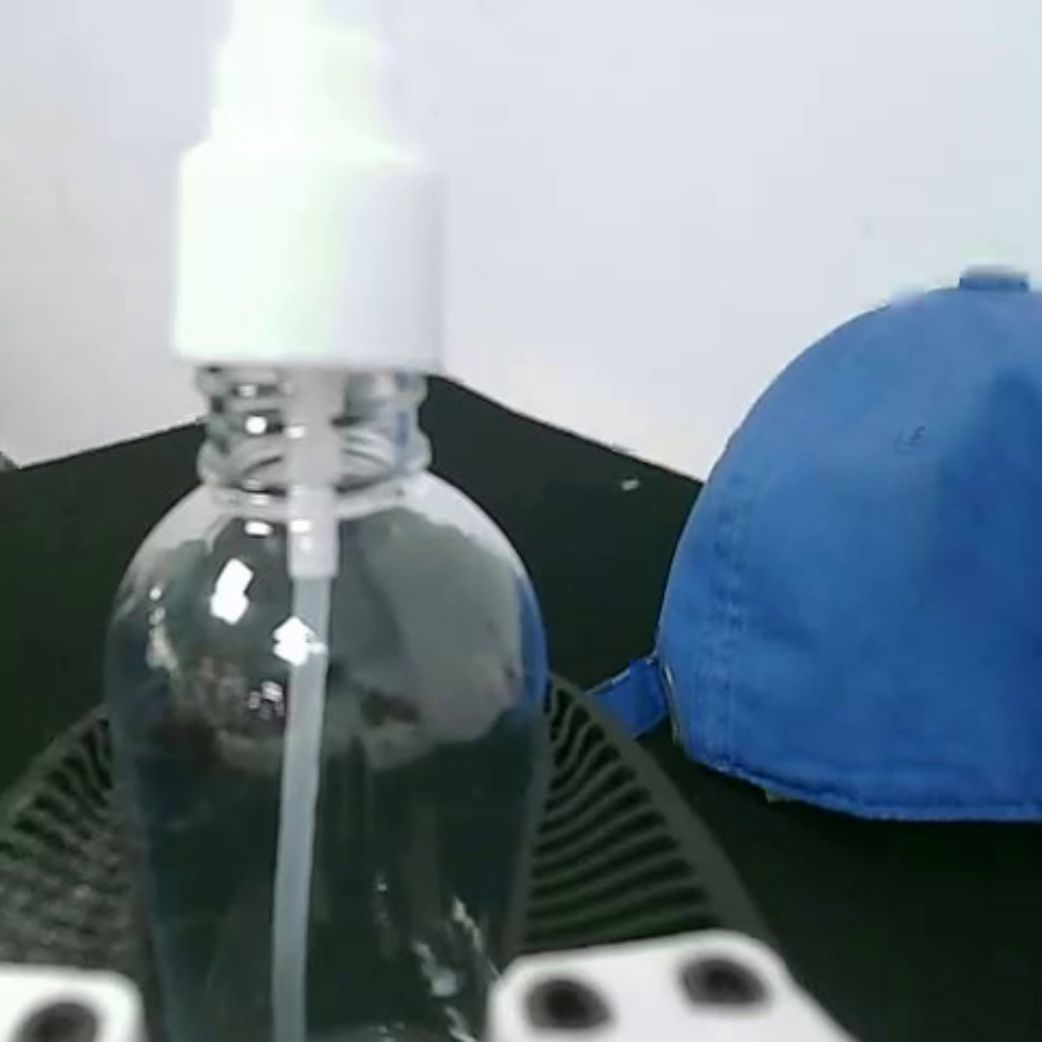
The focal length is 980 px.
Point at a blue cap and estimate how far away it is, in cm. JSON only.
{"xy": [893, 574], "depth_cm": 20.5}
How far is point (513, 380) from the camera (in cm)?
52.9
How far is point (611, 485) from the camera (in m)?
0.38
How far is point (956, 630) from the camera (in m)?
0.20
